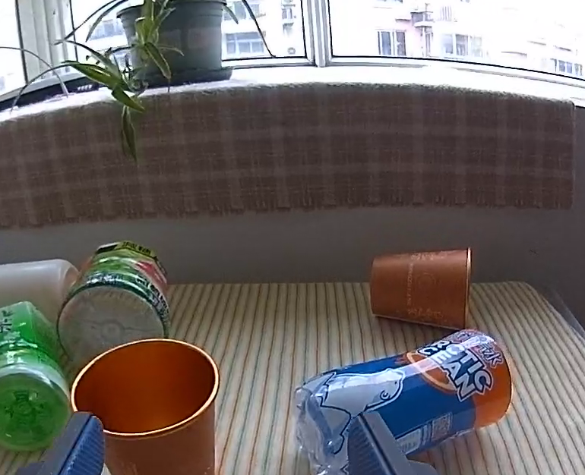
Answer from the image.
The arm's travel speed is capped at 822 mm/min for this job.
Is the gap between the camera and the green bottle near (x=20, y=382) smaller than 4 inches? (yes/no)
no
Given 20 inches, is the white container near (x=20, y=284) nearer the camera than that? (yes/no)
yes
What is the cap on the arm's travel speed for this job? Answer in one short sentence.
The arm's travel speed is capped at 822 mm/min.
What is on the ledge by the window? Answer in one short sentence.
A potted plant is on the ledge by the window.
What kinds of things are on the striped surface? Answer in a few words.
Copper-orange cups, bottles and other containers
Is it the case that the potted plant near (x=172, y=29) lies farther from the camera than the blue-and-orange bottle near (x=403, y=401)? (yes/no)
yes
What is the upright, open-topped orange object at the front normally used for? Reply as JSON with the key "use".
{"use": "holding drinks"}
